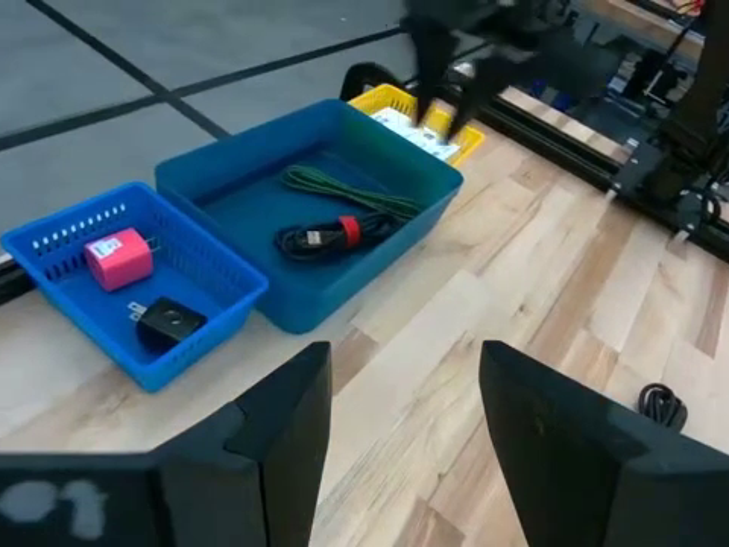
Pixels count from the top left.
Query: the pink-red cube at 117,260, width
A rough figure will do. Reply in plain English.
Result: I'd put it at 45 mm.
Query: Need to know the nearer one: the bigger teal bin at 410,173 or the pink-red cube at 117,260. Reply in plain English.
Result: The pink-red cube is in front.
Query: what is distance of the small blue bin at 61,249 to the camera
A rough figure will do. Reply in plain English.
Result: Depth: 369 mm.
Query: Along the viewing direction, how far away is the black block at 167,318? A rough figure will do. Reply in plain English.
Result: 347 mm, roughly.
